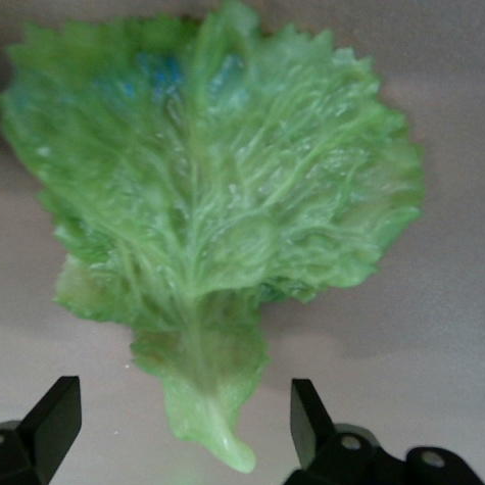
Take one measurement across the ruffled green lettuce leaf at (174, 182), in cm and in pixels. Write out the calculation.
Real size ≈ 10.6 cm
Edge pixels: (13, 76), (335, 287)
Size in pixels = √((335 − 13)² + (287 − 76)²) = 385 px
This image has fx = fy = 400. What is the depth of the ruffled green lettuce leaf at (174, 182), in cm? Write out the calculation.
Depth = focal length × real size ÷ size in pixels = 400 × 10.6 ÷ 385 = 11.0 cm
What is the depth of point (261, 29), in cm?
9.5
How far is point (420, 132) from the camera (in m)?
0.109
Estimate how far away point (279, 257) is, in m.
0.119
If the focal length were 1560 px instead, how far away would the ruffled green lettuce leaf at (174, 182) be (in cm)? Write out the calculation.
Depth = focal length × real size ÷ size in pixels = 1560 × 10.6 ÷ 385 = 43.0 cm
